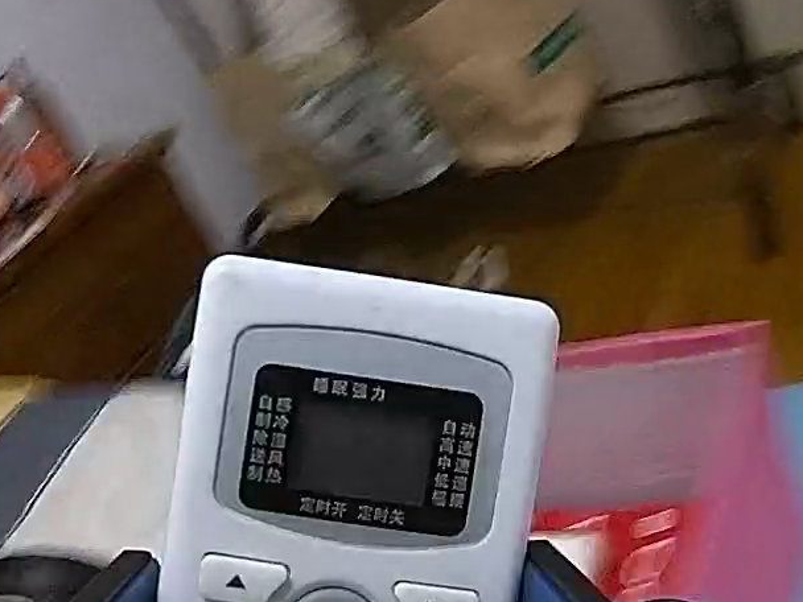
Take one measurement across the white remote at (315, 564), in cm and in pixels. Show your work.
True size ≈ 4.4 cm
Edge pixels: (165, 544), (517, 593)
Apparent size = √((517 − 165)² + (593 − 544)²) = 355 px
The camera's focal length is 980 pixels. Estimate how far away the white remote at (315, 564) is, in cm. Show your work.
Distance = focal length × true size ÷ apparent size = 980 × 4.4 ÷ 355 = 12.1 cm
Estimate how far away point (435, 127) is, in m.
1.630
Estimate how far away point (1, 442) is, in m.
0.906
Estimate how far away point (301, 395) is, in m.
0.116
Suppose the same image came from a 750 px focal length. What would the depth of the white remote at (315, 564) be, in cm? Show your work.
Distance = focal length × true size ÷ apparent size = 750 × 4.4 ÷ 355 = 9.3 cm
